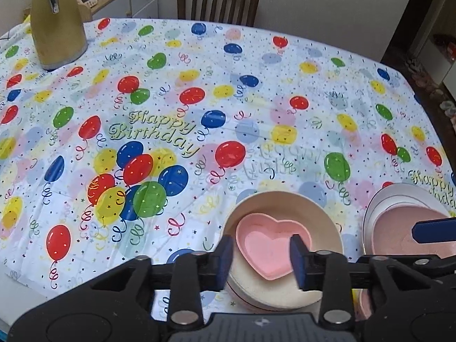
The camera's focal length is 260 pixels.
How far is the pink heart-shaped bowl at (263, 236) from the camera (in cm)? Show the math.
Real size ≈ 5.9 cm
Edge pixels: (250, 264), (287, 219)
Size in the image = √((287 − 250)² + (264 − 219)²) = 58 px
Depth = focal length × real size ÷ size in the image = 260 × 5.9 ÷ 58 = 26.4 cm
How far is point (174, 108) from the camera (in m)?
0.405
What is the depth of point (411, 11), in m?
2.130
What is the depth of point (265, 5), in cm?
108.4
